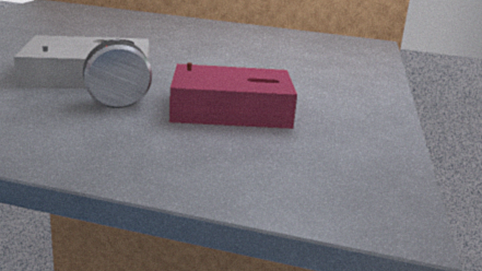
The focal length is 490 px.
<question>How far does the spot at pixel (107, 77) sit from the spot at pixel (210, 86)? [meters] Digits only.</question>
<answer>0.131</answer>
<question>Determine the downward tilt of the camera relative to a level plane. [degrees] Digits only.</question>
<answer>25</answer>
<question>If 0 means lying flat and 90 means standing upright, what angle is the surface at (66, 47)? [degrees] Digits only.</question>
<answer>0</answer>
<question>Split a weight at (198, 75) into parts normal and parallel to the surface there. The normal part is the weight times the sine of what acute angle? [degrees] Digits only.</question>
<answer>90</answer>
